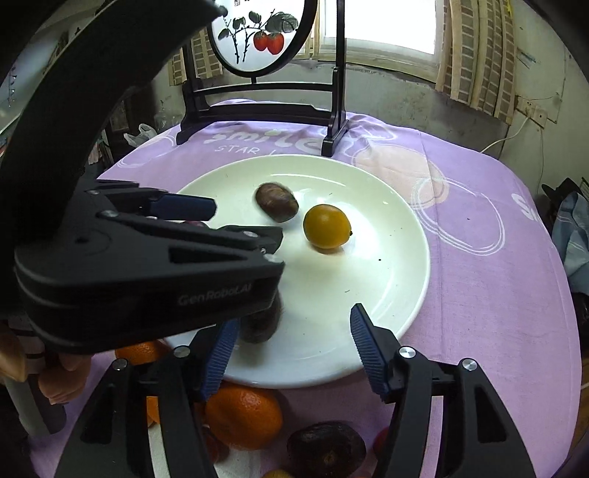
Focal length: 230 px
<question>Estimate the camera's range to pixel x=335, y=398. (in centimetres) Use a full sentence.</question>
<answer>Pixel x=335, y=398 is at a depth of 12.9 centimetres.</answer>
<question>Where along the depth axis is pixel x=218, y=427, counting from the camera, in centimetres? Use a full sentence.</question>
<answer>Pixel x=218, y=427 lies at roughly 9.0 centimetres from the camera.</answer>
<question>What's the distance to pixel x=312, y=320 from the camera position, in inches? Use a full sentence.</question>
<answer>Pixel x=312, y=320 is at a depth of 6.4 inches.</answer>
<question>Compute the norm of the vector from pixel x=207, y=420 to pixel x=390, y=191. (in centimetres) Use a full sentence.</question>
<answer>The direct distance between pixel x=207, y=420 and pixel x=390, y=191 works out to 25.4 centimetres.</answer>
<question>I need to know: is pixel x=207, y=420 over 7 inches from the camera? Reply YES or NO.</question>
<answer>NO</answer>
